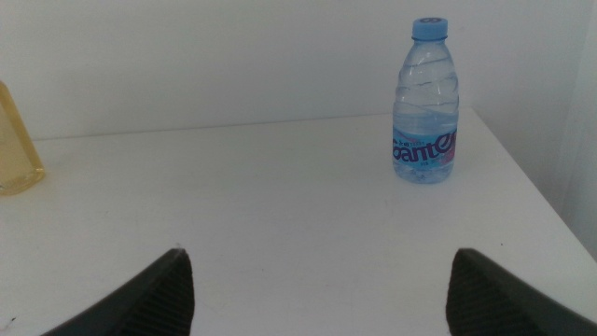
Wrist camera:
How far forward until the jaws are level with the bottle at <425, 103>?
=> ~30.5cm
hmm, the bottle at <425, 103>... left of my hand or right?
=> right
